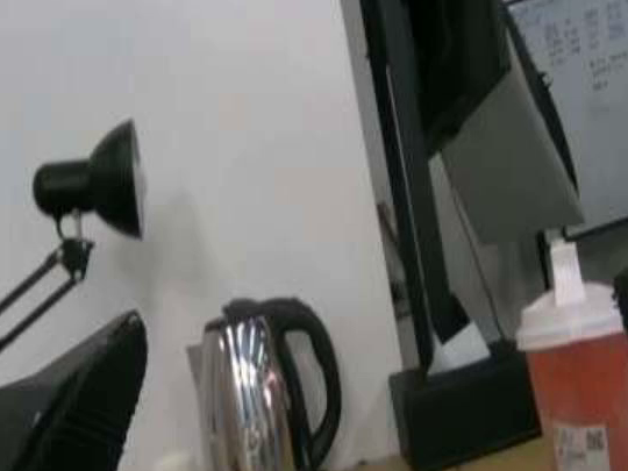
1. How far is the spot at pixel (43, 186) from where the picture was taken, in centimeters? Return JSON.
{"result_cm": 73.7}
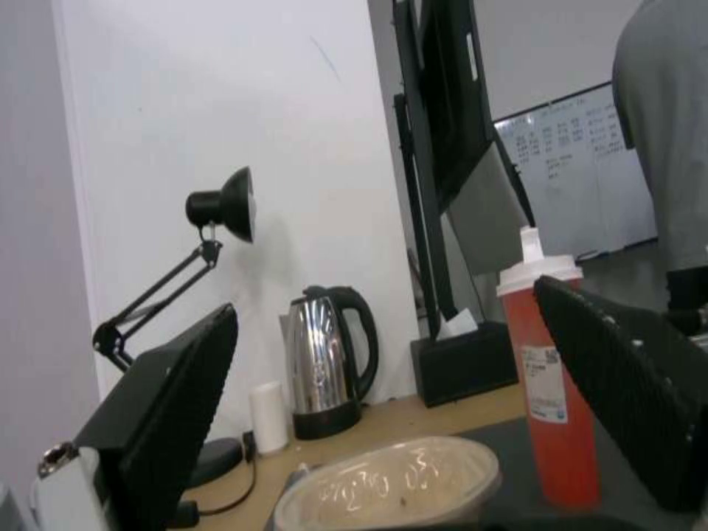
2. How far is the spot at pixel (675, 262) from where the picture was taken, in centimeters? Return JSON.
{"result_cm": 109.9}
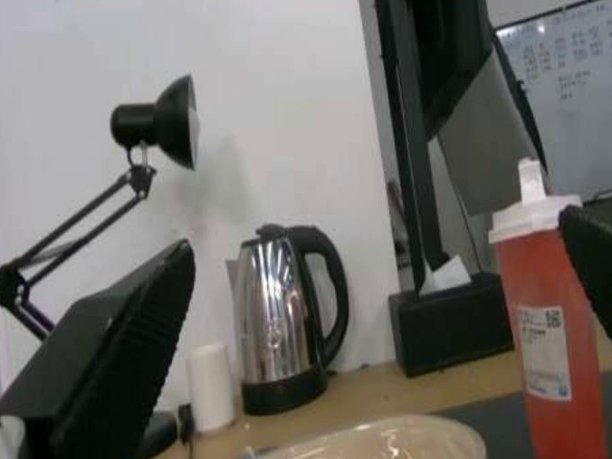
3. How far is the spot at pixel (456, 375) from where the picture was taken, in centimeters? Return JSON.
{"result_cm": 71.4}
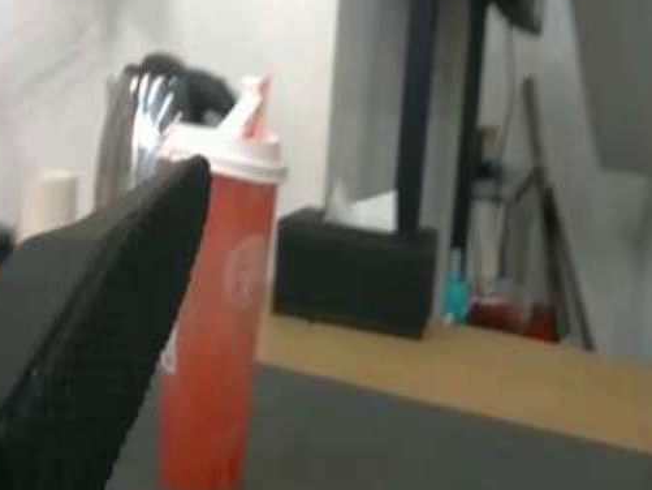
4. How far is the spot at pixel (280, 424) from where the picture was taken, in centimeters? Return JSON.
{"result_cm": 58.4}
